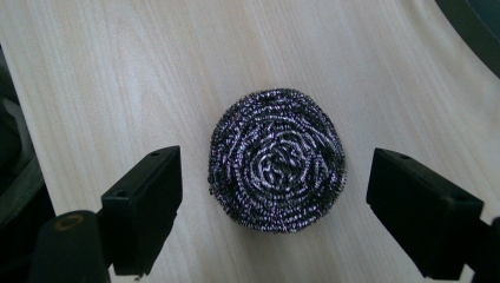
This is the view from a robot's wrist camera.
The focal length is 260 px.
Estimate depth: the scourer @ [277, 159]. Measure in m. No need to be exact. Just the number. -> 0.10
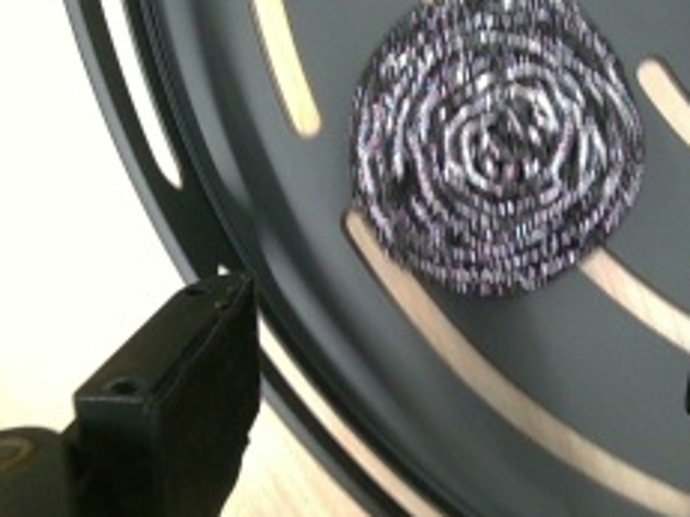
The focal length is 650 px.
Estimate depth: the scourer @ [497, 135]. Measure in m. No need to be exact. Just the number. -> 0.12
